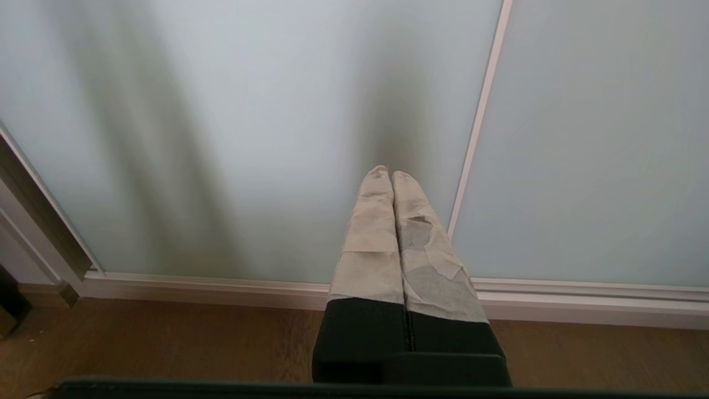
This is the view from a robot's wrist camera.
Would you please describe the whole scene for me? Pale, frosted-looking panels with light frames fill most of the view, with soft shadows on them. A strip of brown wooden floor runs along the bottom, and a dark gripper with its fingers wrapped in beige material reaches in from below. A dark object is partly visible at the left edge.
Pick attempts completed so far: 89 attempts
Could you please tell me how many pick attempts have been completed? So far, 89 pick attempts have been completed.
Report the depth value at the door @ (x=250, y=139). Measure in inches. 24.0 in.
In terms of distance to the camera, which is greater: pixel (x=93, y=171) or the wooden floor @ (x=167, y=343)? The wooden floor @ (x=167, y=343).
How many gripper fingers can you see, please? Two fingers.
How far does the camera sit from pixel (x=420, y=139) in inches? 23.0 in.
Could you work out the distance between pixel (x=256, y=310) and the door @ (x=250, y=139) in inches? 18.5 in.
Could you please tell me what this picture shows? It shows a gripper with beige-wrapped fingers pointing towards pale, frosted-looking panels above a brown wooden floor.
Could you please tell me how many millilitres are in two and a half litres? 2,500 millilitres.
